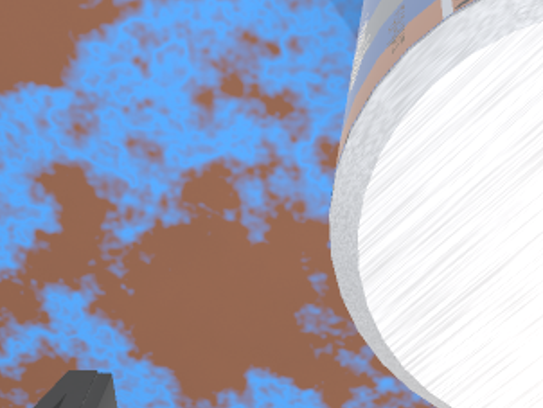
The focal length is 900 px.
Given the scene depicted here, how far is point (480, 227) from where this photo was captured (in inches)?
4.45

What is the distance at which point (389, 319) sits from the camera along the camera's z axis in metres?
0.122

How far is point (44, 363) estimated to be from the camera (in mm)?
279

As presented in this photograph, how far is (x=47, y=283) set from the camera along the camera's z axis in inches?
10.42

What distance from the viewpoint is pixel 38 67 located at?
0.763ft

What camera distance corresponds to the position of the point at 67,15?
0.225m

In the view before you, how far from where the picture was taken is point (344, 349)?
0.263 m

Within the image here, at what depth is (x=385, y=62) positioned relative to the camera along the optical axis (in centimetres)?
11.4
